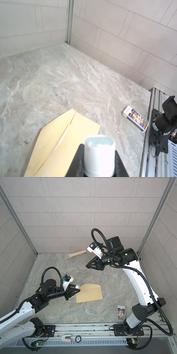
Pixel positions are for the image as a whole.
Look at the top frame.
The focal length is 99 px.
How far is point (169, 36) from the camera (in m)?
0.524
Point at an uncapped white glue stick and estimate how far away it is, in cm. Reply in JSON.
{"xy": [99, 154], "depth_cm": 6.5}
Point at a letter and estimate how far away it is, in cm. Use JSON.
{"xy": [63, 135], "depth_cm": 31.9}
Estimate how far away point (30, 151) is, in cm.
26.8
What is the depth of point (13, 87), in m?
0.385
